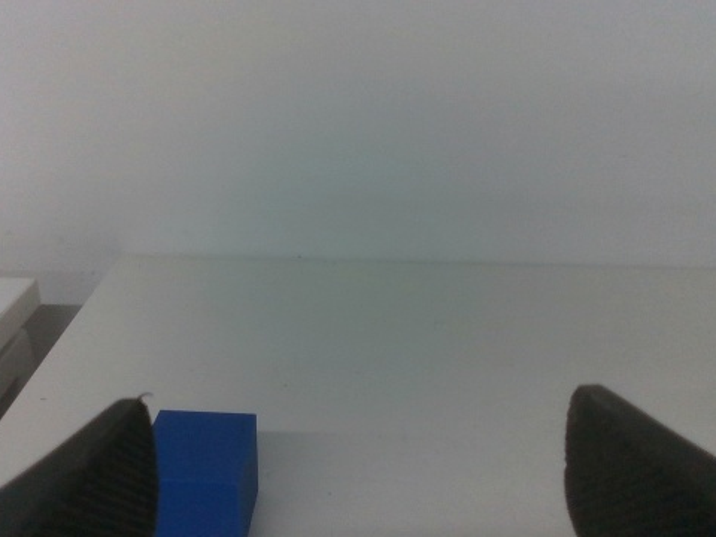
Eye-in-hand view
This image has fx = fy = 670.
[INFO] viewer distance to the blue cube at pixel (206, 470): 308 mm
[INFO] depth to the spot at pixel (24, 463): 383 mm
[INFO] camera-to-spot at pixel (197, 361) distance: 480 mm
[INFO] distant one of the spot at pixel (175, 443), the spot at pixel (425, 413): the spot at pixel (425, 413)
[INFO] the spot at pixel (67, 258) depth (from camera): 638 mm
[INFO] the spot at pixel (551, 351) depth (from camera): 508 mm
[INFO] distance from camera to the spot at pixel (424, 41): 554 mm
